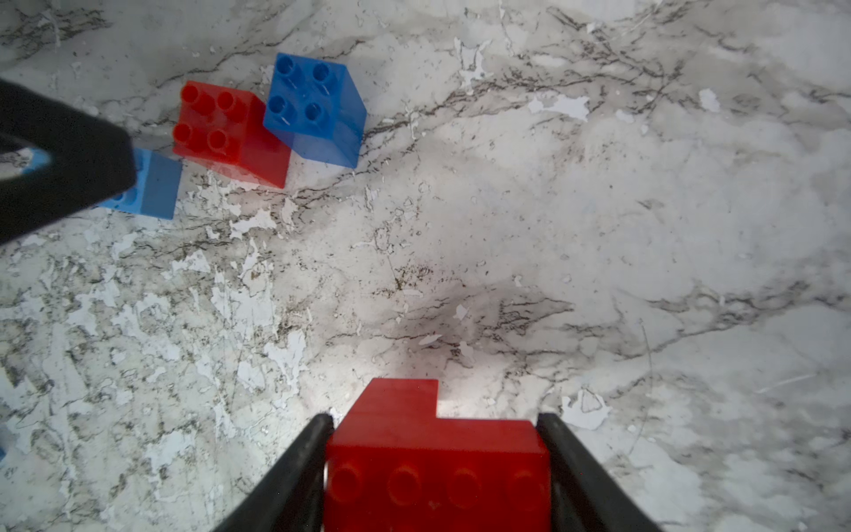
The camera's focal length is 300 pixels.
fingertip-to-dark blue square brick near (314, 117) lateral offset: 51 millimetres to the left
the dark blue square brick near (314, 117) up/down from approach axis (gripper frame): 83 millimetres up
